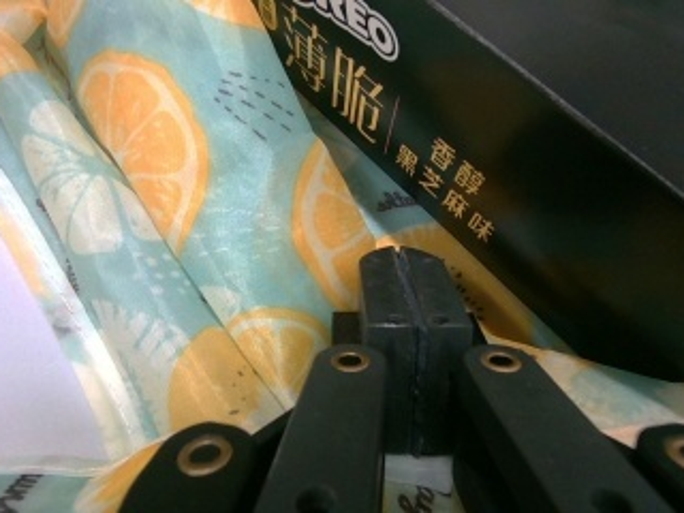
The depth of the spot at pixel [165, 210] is 9.7 cm.
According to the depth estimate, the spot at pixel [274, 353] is 8.7 cm from the camera.
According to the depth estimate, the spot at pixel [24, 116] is 10.7 cm from the camera.
